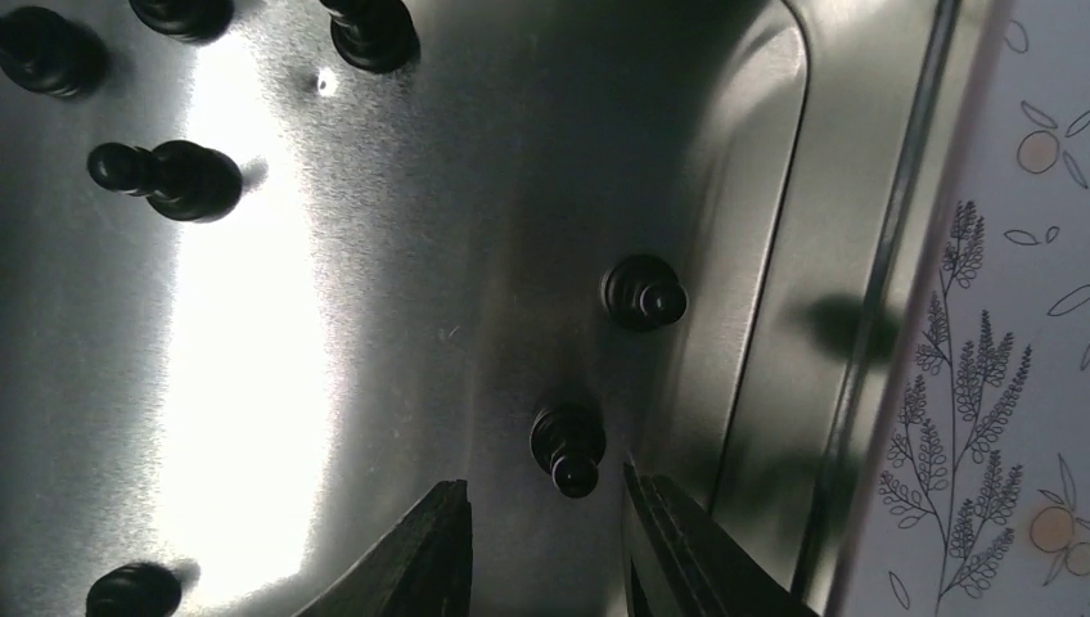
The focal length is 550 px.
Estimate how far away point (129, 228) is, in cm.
11.5
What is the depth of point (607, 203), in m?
0.116
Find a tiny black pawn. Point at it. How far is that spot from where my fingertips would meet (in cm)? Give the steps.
Where the fingertips would meet: at (558, 509), depth ≈ 9.5 cm
Tiny black pawn: at (183, 174), depth ≈ 10.3 cm
Ahead = object depth - fingertip depth = 10.3 - 9.5 = 0.8 cm
Right of the fingertips ≈ -7.0 cm
Down from the fingertips ≈ -6.0 cm
Straight-line distance = sqrt(ahead^2 + right^2 + down^2) = sqrt(0.8^2 + (-7.0)^2 + (-6.0)^2) = 9.3 cm
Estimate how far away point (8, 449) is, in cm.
12.0
